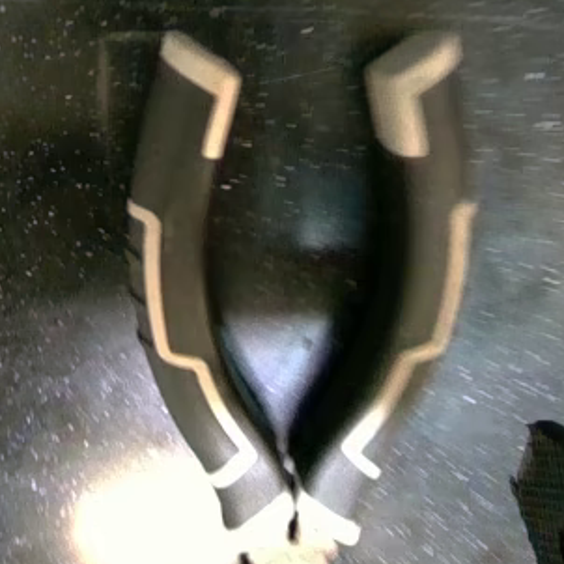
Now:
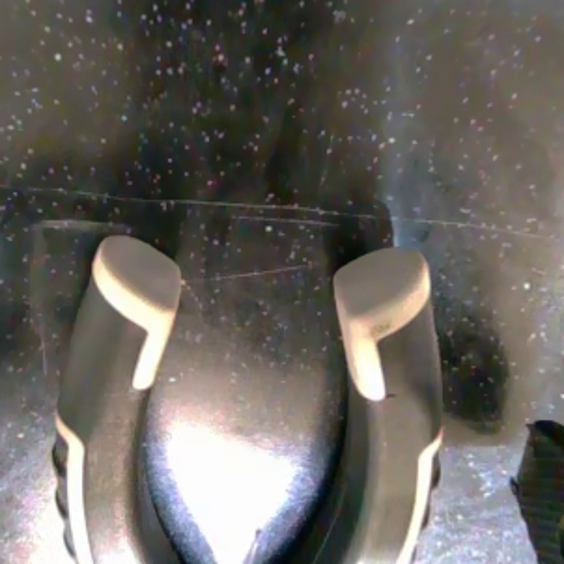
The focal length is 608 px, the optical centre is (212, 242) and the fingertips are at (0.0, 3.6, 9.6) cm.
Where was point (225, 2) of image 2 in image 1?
out of view
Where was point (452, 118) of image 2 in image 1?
out of view
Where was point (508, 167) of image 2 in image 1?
out of view
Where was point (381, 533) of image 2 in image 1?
[422, 295]
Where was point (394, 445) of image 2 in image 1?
[430, 200]
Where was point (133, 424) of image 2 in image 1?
[205, 199]
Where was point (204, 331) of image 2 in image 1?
[254, 136]
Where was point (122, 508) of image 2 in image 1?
[195, 289]
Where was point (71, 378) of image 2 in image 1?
[146, 159]
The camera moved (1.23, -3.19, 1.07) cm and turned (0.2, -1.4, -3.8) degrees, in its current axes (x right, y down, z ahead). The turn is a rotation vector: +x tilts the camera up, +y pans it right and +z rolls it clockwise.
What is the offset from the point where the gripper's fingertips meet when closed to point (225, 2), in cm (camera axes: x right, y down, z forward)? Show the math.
In image 1: out of view, so can't triangulate
Estimated depth ≈ 7.9 cm
Right of the camera = (x − centre x) × depth ÷ focal length = (225 − 212) × 7.9 ÷ 608 = 0.2 cm
Down from the camera = (y − centre y) × depth ÷ focal length = (2 − 242) × 7.9 ÷ 608 = -3.1 cm
From the fingertips = (right, down, depth) − fingertips = (0.2, -3.1, 7.9) − (0.0, 3.6, 9.6) = (0.2, -6.7, -1.7) cm
Between the fingers? no
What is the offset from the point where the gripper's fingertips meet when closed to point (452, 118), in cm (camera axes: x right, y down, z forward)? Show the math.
In image 1: out of view, so can't triangulate
Estimated depth ≈ 8.5 cm
Right of the camera = (x − centre x) × depth ÷ focal length = (452 − 212) × 8.5 ÷ 608 = 3.4 cm
Down from the camera = (y − centre y) × depth ÷ focal length = (118 − 242) × 8.5 ÷ 608 = -1.7 cm
From the fingertips = (right, down, depth) − fingertips = (3.4, -1.7, 8.5) − (0.0, 3.6, 9.6) = (3.4, -5.3, -1.1) cm
Between the fingers? no
